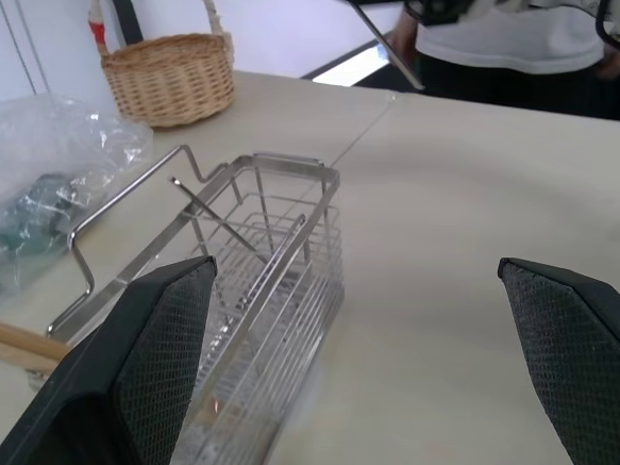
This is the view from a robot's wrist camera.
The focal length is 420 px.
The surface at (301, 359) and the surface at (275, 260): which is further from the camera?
surface at (301, 359)
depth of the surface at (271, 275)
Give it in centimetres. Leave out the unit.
21.6
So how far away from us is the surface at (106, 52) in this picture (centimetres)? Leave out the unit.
65.3
